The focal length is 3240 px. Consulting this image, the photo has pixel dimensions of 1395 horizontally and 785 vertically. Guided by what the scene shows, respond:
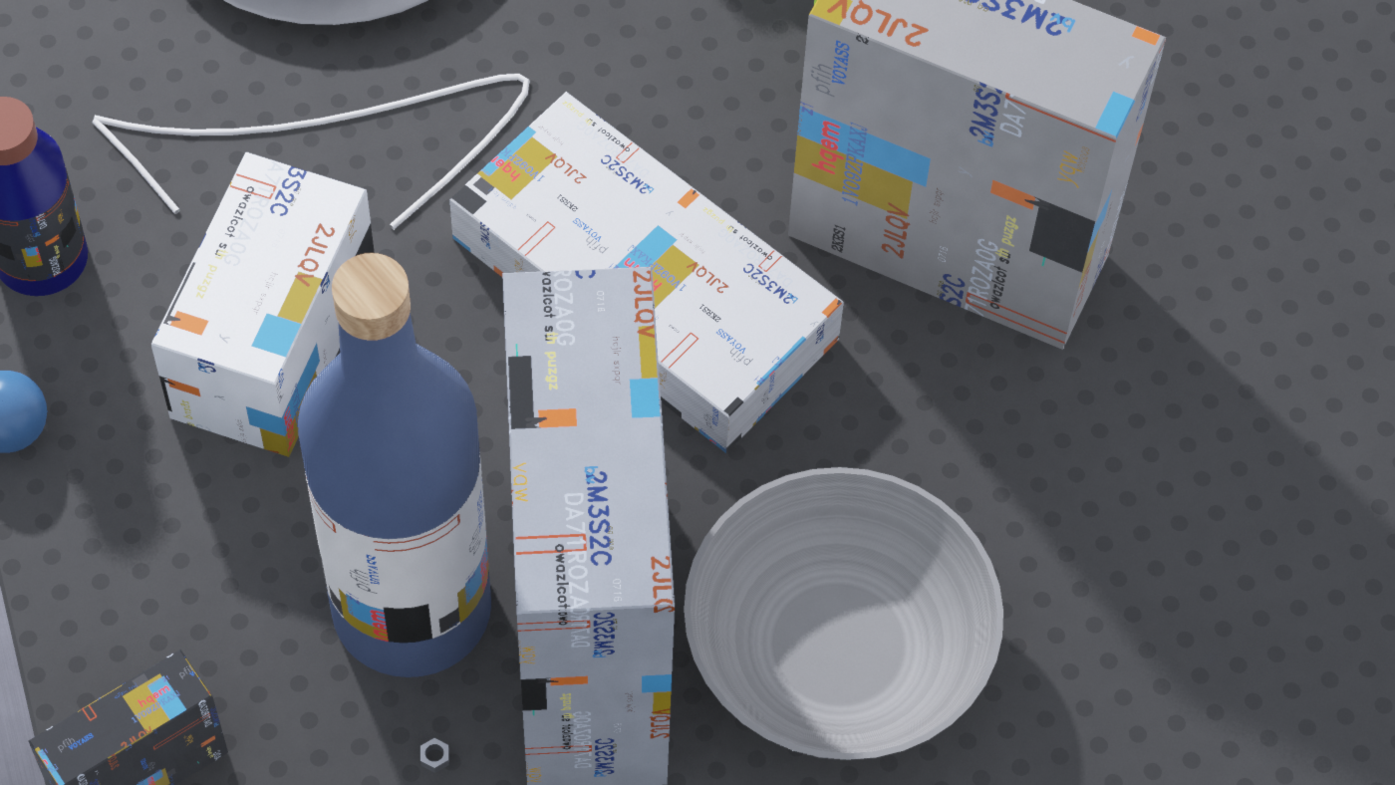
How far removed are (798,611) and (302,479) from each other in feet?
0.817

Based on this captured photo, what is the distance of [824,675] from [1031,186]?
0.248 metres

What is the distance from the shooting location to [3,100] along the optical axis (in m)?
1.524

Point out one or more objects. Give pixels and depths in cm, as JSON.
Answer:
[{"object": "bottle", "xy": [395, 483], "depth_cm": 135.2}, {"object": "box", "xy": [260, 303], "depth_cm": 152.8}]

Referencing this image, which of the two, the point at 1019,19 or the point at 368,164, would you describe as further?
the point at 368,164

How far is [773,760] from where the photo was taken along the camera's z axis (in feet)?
4.942

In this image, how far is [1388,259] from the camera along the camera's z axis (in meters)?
1.643

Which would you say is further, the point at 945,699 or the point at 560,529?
the point at 945,699

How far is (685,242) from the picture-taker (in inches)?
62.68

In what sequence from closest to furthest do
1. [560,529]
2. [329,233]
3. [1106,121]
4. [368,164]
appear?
[560,529]
[1106,121]
[329,233]
[368,164]

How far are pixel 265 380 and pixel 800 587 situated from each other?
27.1 centimetres

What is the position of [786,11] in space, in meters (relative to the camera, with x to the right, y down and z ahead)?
(0.047, -0.201, 1.706)

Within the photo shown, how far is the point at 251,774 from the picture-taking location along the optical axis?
1.497 m

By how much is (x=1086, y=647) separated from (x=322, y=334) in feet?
1.298

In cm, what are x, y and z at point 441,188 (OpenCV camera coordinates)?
(-13.0, -10.4, 164.9)

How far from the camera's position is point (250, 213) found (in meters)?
1.551

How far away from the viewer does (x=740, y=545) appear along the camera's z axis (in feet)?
5.020

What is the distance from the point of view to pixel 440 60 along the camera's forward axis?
1.686 m
